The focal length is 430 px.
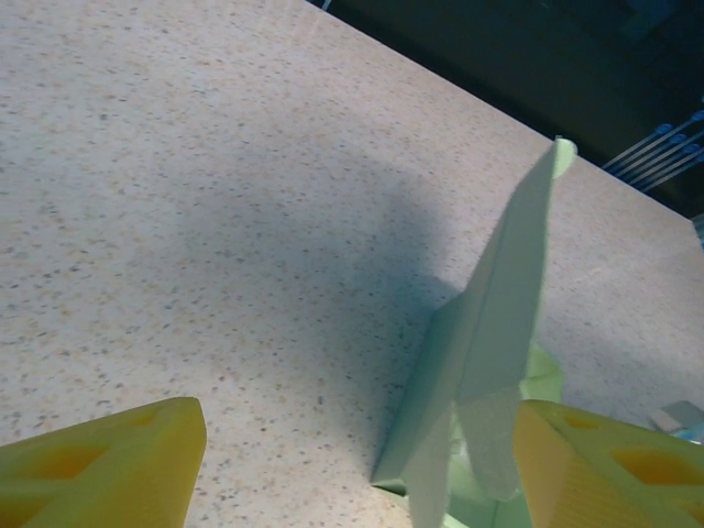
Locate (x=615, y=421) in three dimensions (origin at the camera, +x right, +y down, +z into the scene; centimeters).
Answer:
(4.8, 2.9, 7.7)

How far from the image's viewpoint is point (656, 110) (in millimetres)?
591

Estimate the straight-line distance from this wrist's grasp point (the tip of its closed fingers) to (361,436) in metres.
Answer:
0.202

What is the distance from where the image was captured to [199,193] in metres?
0.293

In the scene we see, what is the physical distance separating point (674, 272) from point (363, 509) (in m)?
0.624

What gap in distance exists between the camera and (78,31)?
299 millimetres

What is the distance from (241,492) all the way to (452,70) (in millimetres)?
526

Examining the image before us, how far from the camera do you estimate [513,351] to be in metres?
0.159

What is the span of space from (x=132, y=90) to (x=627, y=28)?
535 mm

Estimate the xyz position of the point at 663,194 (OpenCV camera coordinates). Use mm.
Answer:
(543, -121, 738)

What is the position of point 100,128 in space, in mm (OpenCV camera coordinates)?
(-164, -88, 277)

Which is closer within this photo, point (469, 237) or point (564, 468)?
point (564, 468)

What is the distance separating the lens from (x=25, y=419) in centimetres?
19.9

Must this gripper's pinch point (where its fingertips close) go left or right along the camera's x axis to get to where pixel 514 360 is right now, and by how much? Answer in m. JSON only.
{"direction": "right", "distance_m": 0.058}

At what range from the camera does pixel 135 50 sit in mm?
316

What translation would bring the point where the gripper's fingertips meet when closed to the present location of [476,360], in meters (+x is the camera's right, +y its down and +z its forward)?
(0.050, 0.006, 0.084)

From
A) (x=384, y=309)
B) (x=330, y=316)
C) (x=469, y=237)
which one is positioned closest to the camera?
(x=330, y=316)

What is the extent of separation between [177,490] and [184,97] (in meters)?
0.306

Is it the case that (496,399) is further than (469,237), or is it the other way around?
(469,237)

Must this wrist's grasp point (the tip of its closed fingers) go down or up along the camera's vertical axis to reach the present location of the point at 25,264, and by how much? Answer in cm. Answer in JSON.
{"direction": "up", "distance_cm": 3.4}

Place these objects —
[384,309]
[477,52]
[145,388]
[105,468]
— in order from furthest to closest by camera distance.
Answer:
1. [477,52]
2. [384,309]
3. [145,388]
4. [105,468]

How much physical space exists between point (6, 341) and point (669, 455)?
0.854 feet

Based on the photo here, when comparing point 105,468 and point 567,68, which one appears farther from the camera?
point 567,68

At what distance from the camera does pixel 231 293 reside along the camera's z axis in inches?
10.84

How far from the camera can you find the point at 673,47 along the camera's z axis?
1.678ft

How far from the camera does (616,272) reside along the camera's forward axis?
0.544m

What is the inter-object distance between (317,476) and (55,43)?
0.331m
